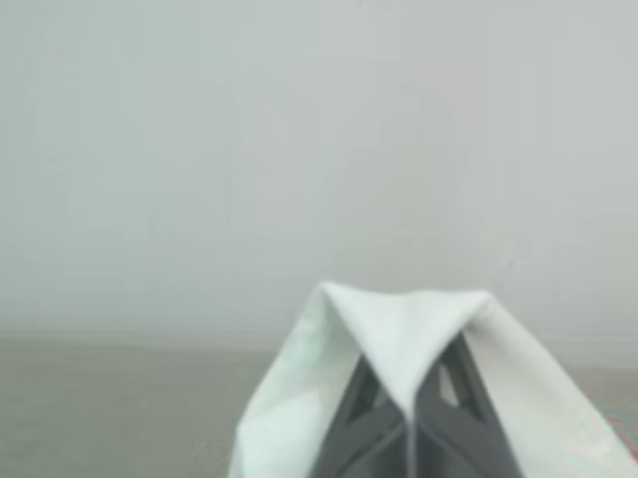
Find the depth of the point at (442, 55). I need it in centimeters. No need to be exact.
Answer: The point at (442, 55) sits about 54 cm away.
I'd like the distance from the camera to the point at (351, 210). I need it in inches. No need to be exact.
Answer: The point at (351, 210) sits about 22 in away.
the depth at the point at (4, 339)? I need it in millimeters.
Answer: About 559 mm from the camera.
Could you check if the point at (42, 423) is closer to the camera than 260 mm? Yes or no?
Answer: no
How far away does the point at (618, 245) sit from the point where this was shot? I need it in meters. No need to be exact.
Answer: 0.62 m.
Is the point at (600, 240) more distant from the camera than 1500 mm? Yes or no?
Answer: no
